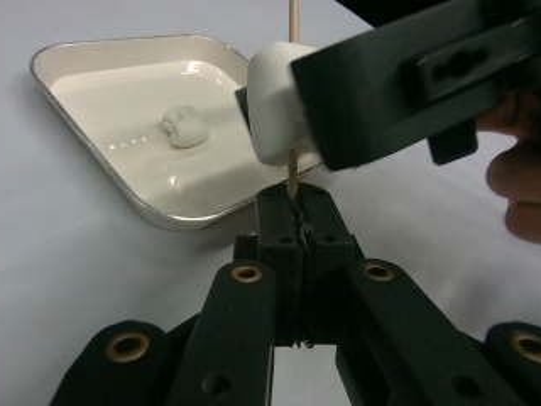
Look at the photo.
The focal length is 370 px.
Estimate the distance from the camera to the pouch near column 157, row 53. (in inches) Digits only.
No pouch in this image.
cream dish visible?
Yes.
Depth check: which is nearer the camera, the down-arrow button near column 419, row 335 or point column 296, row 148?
No down-arrow button in this image.
